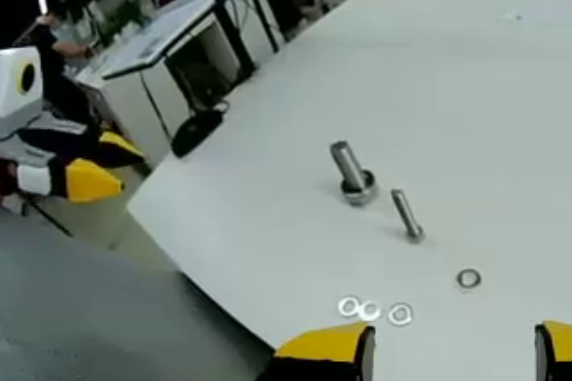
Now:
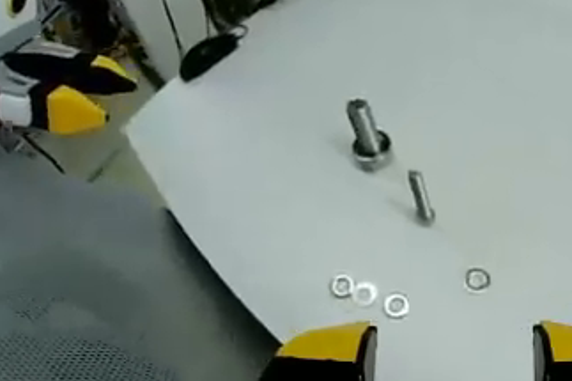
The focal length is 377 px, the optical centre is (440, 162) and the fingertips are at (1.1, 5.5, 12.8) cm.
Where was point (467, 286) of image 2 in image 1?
[460, 285]
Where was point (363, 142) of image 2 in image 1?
[349, 180]
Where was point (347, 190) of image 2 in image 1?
[339, 224]
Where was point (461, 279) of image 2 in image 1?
[454, 281]
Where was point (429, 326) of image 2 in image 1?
[432, 328]
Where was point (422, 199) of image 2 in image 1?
[408, 217]
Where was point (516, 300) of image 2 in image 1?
[510, 295]
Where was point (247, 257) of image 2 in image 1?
[257, 297]
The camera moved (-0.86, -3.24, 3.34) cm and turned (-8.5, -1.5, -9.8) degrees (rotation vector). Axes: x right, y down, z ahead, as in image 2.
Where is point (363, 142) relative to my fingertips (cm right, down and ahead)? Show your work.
Same point in image 1: (349, 180)
Lens distortion: small
With the camera's turn undone = (349, 180) rotated by (8.5, 1.5, 9.8) degrees = (362, 109)
Shift in y = 109 - 142 = -33 px
Pixels from centre = 109 - 162 = -53 px
Depth = (focal length · move down - pixels from centre · move ahead) / shift = (377 · (-3.24) - (-53) · 3.34) / (-33) = (-1221.48 - (-177.02)) / (-33) = -1044.46 / (-33) = 31.7 cm
Right of the camera = (x - centre x) · depth / focal length = (363 - 440) · 31.7 / 377 = -6.5 cm
Down from the camera = (y - centre y) · depth / focal length = (142 - 162) · 31.7 / 377 = -1.7 cm
From the fingertips = (right, down, depth) - fingertips = (-6.5, -1.7, 31.7) - (1.1, 5.5, 12.8) = (-7.6, -7.2, 18.9) cm
Between the fingers? no
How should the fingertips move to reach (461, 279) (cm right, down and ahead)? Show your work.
Same point in image 1: (454, 281)
Lens distortion: small
With the camera's turn undone = (454, 281) rotated by (8.5, 1.5, 9.8) degrees = (448, 224)
Shift in y = 224 - 279 = -55 px
Pixels from centre = 224 - 162 = 62 px
Depth = (focal length · move down - pixels from centre · move ahead) / shift = (377 · (-3.24) - 62 · 3.34) / (-55) = (-1221.48 - 207.08) / (-55) = -1428.56 / (-55) = 26.0 cm
Right of the camera ≈ 1.5 cm
Down from the camera ≈ 8.3 cm
From the fingertips = (right, down, depth) - fingertips = (1.5, 8.3, 26.0) - (1.1, 5.5, 12.8) = (0.4, 2.8, 13.2) cm
Between the fingers? no
